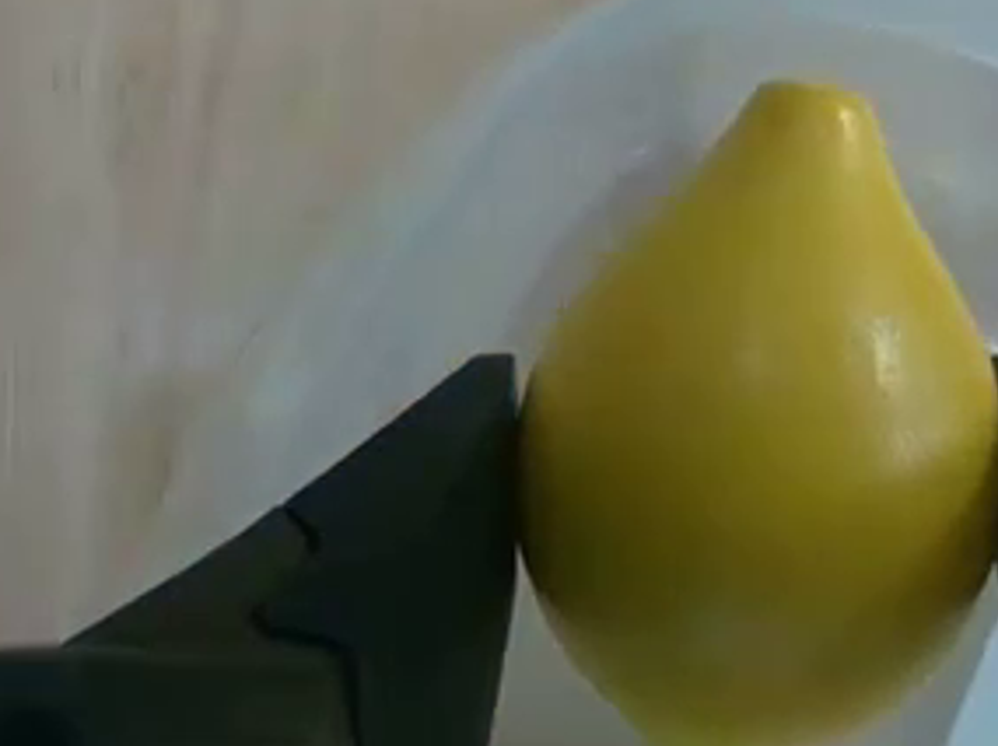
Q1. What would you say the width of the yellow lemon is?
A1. Around 4.0 cm

